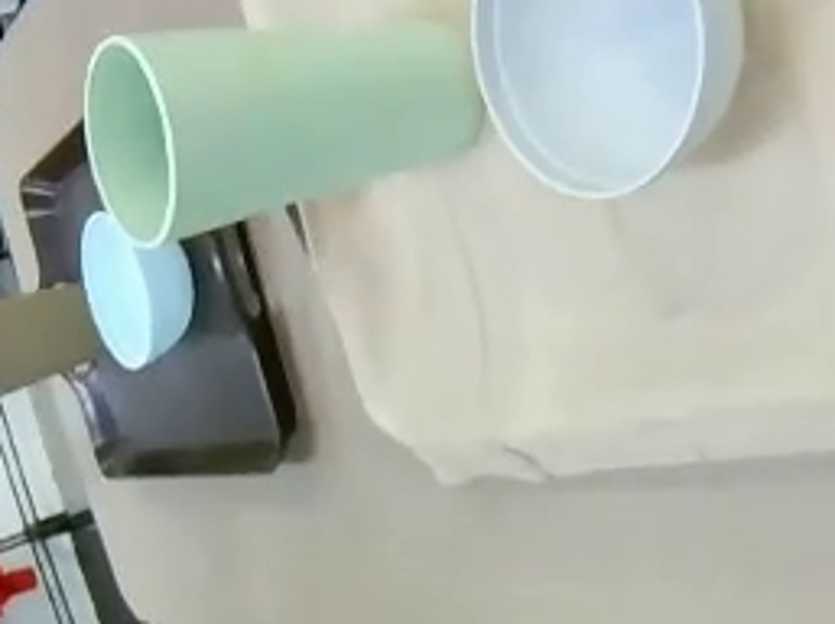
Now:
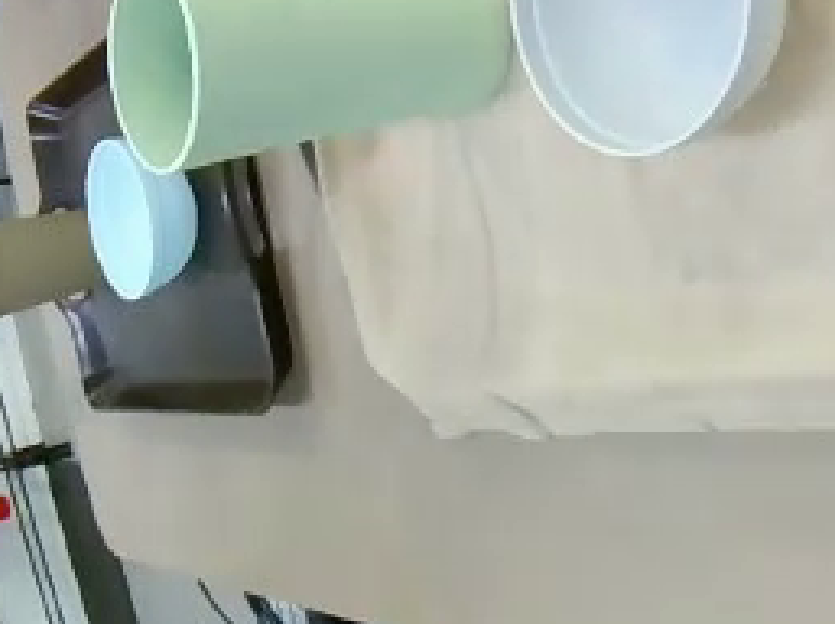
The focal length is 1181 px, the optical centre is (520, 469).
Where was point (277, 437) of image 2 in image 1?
[288, 494]
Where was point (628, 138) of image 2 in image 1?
[599, 179]
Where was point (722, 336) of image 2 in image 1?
[708, 367]
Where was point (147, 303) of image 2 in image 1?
[150, 371]
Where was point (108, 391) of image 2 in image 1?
[119, 459]
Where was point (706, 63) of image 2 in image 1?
[670, 98]
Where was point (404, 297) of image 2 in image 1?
[398, 349]
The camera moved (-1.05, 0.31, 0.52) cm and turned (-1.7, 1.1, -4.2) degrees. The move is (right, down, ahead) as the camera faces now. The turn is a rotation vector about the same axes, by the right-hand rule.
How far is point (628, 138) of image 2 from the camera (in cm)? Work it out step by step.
Same point in image 1: (599, 179)
Lens distortion: too large to triangulate
Depth by eye ≈ 40.7 cm
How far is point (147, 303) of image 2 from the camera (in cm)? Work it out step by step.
Same point in image 1: (150, 371)
Lens distortion: too large to triangulate
Depth by eye ≈ 91.6 cm
